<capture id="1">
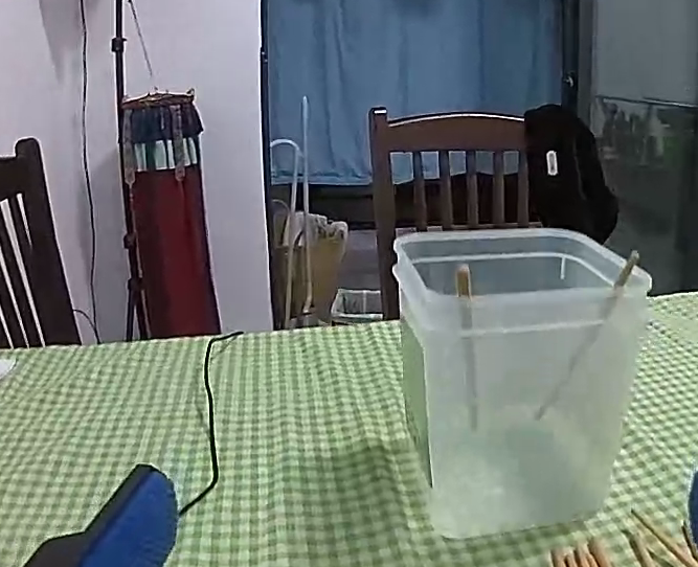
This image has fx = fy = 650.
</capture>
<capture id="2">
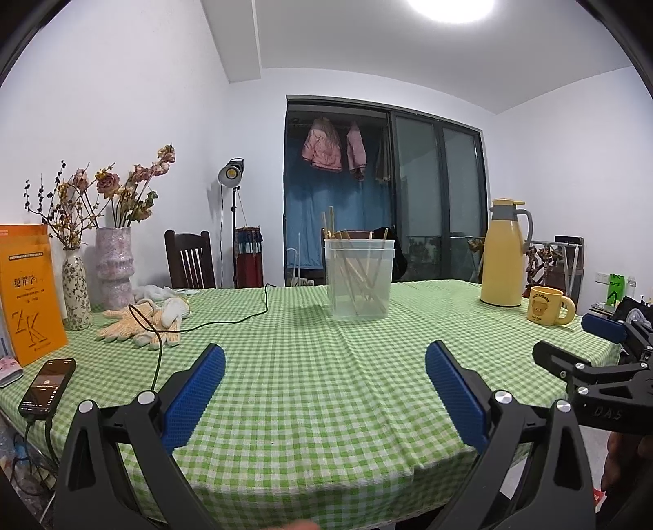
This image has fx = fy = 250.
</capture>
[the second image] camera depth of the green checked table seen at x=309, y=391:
0.28 metres
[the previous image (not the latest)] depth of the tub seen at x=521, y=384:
0.37 metres
